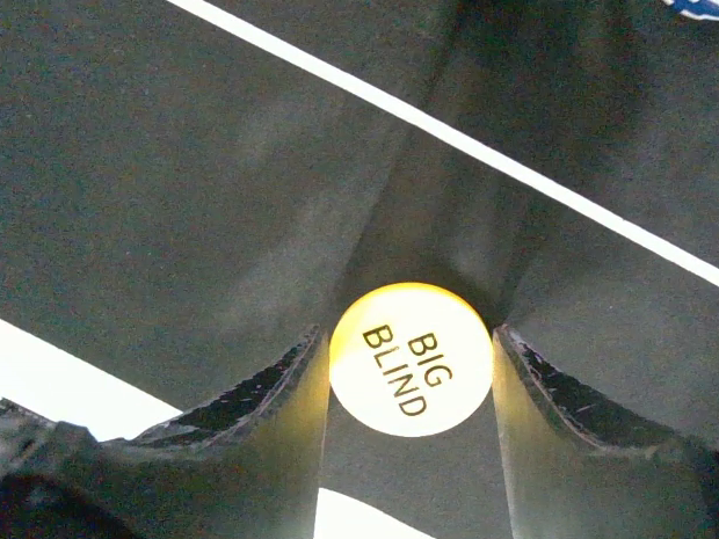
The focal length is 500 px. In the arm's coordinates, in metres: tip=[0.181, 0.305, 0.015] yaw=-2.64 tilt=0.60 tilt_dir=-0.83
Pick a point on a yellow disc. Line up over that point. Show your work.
Yellow disc: pixel (412, 347)
Spot straight below the gripper: (412, 338)
Offset right in the image ≈ 0.001 m
Offset up in the image ≈ -0.002 m
Image right, in the arm's axes = (cos(yaw), sin(yaw)) = (cos(-2.64), sin(-2.64)) = (-0.877, -0.481)
Image up, in the arm's axes = (-sin(yaw), cos(yaw)) = (0.481, -0.877)
Move = offset right × image right + offset up × image up = 0.001 × (-0.877, -0.481) + (-0.002) × (0.481, -0.877) = (-0.002, 0.001) m
Goal = tip + move = (0.181, 0.305) + (-0.002, 0.001) = (0.179, 0.306) m
Distance to move = √((-0.002)² + 0.001²) = 0.002 m
Already lined up (within 0.02 m)? 0.002 < 0.02, so yes
